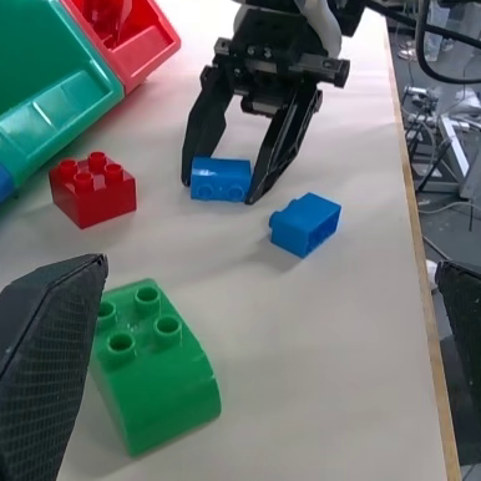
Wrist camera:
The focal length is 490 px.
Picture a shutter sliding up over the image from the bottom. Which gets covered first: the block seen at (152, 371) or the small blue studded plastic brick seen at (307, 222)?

the block

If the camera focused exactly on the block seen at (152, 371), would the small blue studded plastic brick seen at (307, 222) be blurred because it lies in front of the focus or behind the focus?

behind the focus

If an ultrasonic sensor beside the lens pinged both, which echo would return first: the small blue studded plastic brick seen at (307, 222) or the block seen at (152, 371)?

the block

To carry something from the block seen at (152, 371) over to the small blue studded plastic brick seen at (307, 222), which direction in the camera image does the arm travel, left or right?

right

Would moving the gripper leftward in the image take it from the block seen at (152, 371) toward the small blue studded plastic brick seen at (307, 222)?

no

